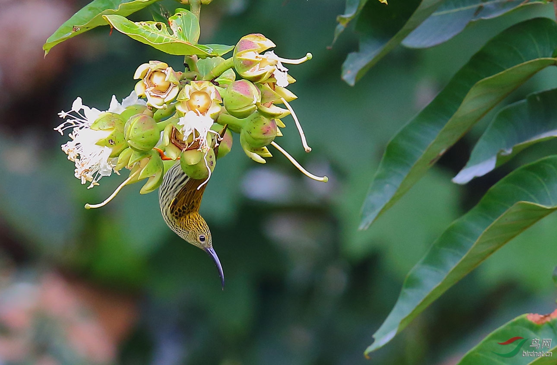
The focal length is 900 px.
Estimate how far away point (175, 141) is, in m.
0.74
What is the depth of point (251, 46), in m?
0.74
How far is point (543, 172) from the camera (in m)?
0.92
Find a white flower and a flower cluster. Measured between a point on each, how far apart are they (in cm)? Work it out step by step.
White flower: at (86, 142), depth: about 77.9 cm
Flower cluster: at (186, 119), depth: about 71.5 cm
Offset across the image: about 9.4 cm
Depth offset = 77.9 - 71.5 = 6.4 cm
Distance = sqrt(offset across the image^2 + depth offset^2) = sqrt(9.4^2 + 6.4^2) = 11.4 cm
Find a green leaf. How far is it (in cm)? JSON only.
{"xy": [163, 37], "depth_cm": 70.7}
